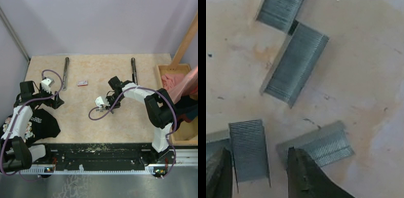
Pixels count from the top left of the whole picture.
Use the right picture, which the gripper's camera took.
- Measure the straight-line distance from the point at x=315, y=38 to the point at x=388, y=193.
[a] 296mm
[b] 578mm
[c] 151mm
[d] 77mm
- [d] 77mm
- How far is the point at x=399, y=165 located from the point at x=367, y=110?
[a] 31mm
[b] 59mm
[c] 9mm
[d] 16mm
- [a] 31mm
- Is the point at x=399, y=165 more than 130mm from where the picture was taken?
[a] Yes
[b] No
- [a] Yes
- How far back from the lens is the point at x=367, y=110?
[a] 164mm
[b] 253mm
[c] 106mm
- [a] 164mm
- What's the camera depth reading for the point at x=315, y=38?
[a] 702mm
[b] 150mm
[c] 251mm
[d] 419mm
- [b] 150mm
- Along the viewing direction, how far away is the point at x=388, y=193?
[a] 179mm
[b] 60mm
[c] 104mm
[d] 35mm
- [a] 179mm
